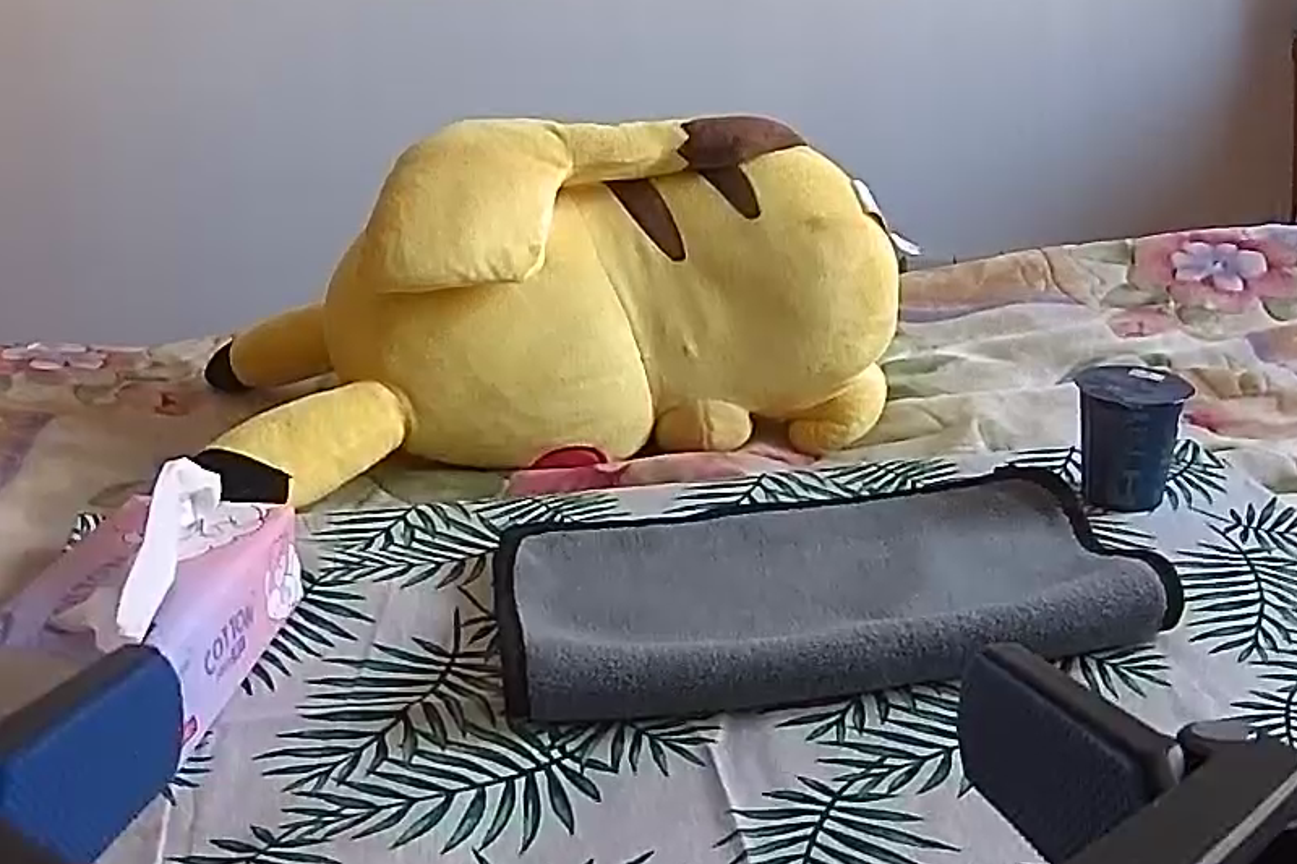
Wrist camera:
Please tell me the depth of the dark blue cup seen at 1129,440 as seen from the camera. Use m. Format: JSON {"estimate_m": 0.567}
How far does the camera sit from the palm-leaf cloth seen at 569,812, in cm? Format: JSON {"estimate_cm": 38.5}
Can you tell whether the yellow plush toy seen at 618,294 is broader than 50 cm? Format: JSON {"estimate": false}
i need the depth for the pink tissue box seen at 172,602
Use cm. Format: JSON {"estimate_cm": 42.9}
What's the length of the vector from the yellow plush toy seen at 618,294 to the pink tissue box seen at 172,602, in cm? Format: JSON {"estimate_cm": 37.8}
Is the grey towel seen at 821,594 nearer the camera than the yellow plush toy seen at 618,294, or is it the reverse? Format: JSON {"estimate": "grey towel"}
